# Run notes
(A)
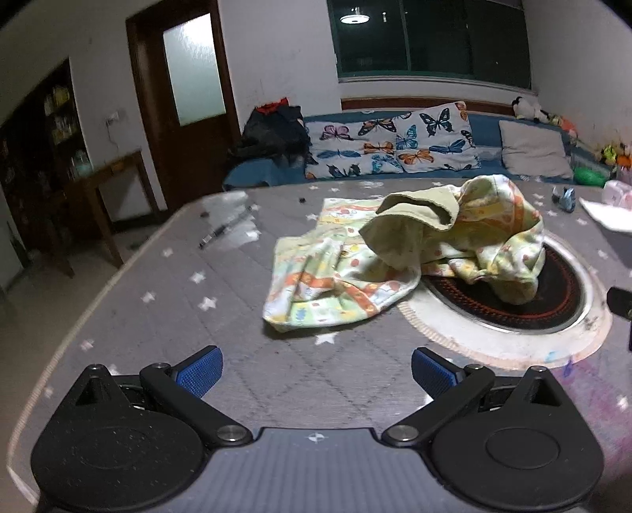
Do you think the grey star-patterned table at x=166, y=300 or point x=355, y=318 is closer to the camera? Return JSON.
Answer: {"value": "point x=355, y=318"}
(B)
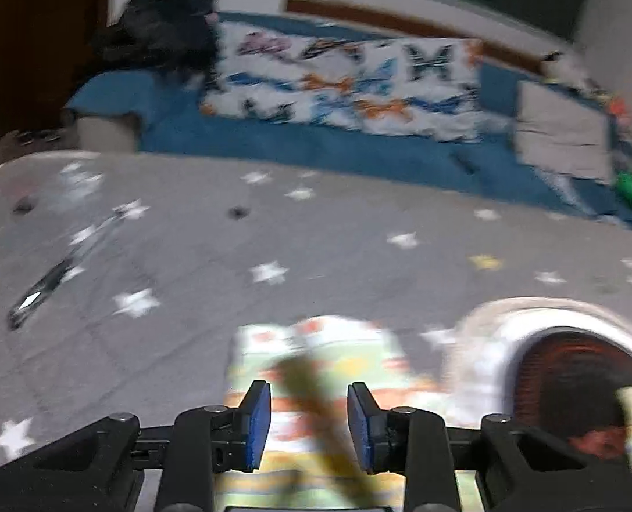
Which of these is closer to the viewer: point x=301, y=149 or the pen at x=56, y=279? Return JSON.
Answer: {"value": "pen at x=56, y=279"}
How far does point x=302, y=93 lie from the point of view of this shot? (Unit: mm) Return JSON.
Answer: {"value_mm": 1555}
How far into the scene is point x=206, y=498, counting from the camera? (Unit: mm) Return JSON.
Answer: {"value_mm": 63}
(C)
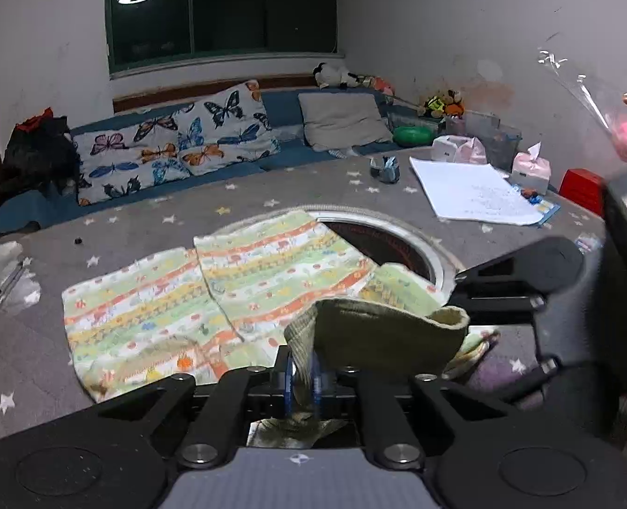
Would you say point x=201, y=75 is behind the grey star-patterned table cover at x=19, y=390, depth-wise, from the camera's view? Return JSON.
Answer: {"value": true}
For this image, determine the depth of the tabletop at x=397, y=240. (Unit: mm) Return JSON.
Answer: {"value_mm": 435}
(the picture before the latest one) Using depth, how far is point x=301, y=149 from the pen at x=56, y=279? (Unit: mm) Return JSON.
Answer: {"value_mm": 1147}
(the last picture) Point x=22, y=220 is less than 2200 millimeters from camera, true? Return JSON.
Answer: {"value": true}
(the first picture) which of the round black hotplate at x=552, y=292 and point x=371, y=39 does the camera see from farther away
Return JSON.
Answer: {"value": "point x=371, y=39"}
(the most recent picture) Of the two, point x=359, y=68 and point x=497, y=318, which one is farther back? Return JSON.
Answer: {"value": "point x=359, y=68"}
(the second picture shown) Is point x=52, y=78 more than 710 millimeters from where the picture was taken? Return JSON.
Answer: {"value": true}
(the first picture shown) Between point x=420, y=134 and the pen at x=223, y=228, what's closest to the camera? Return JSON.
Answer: {"value": "pen at x=223, y=228"}
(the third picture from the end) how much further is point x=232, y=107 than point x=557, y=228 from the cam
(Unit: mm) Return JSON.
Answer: {"value_mm": 1471}
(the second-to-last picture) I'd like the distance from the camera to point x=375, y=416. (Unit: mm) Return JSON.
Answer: {"value_mm": 109}
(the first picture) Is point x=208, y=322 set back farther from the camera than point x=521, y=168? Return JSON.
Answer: {"value": false}
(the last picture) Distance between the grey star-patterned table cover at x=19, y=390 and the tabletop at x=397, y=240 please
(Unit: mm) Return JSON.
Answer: {"value_mm": 449}
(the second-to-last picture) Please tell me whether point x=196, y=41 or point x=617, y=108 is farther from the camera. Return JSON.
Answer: {"value": "point x=617, y=108"}
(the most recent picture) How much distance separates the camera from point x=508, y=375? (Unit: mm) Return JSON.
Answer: {"value_mm": 232}
